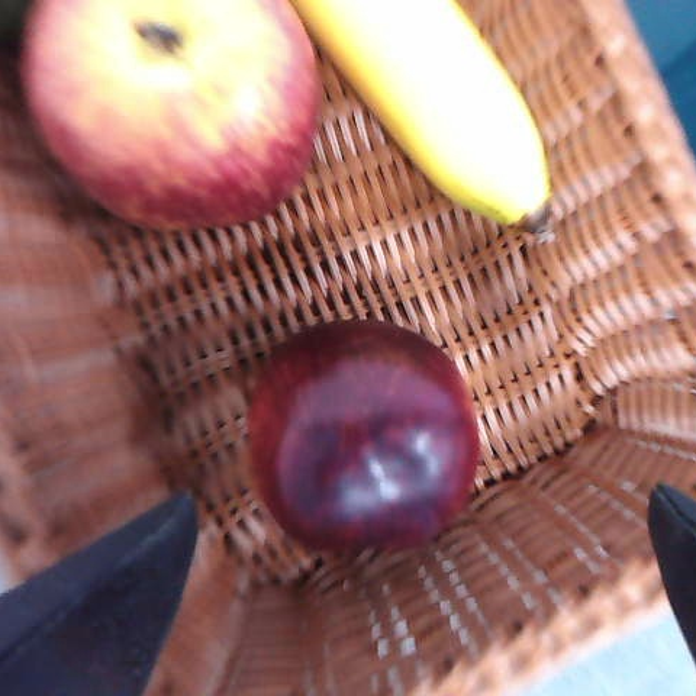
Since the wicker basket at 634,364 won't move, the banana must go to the right in the image to meet it.
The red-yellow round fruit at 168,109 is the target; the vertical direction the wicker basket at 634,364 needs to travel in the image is up.
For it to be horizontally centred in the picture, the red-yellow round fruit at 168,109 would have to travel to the right.
